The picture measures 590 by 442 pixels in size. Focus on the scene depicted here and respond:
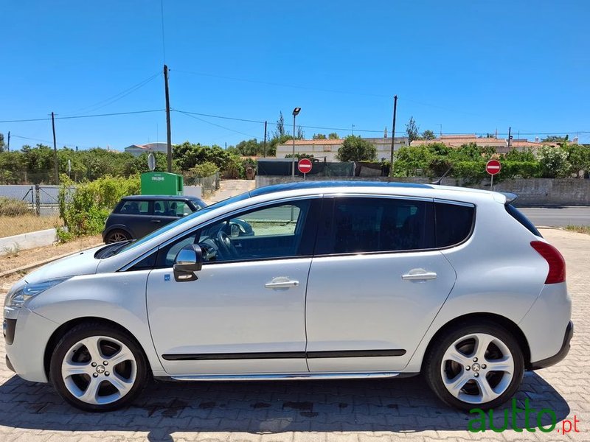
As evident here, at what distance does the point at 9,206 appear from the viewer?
17.9 metres

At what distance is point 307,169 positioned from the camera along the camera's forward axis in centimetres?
1552

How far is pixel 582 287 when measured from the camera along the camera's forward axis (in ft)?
22.0

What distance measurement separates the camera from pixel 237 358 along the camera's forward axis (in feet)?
9.66

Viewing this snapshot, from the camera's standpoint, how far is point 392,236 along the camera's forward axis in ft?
9.98

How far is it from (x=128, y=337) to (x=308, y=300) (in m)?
1.36

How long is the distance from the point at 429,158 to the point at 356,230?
31.9 m

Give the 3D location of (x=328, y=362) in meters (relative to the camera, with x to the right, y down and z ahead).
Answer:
(0.25, 1.05, 2.96)

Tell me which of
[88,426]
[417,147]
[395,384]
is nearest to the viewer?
[88,426]

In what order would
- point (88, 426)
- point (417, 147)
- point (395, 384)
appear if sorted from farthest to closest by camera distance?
point (417, 147) → point (395, 384) → point (88, 426)

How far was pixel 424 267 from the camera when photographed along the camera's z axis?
2.91 meters

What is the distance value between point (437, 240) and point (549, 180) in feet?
109

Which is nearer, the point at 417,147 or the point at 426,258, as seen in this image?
the point at 426,258

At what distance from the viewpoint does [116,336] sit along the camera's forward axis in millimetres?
2941

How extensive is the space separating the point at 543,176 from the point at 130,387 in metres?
35.2

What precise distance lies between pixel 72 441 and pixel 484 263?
3.13 m

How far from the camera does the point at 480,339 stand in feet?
9.68

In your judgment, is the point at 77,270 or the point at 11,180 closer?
the point at 77,270

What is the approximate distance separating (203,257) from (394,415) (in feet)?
6.11

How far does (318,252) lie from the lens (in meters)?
2.98

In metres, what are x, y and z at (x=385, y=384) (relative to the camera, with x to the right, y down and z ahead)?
(0.80, 1.44, 3.54)

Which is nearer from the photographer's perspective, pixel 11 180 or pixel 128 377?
pixel 128 377

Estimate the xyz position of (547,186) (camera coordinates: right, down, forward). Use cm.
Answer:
(1925, -267, 3066)
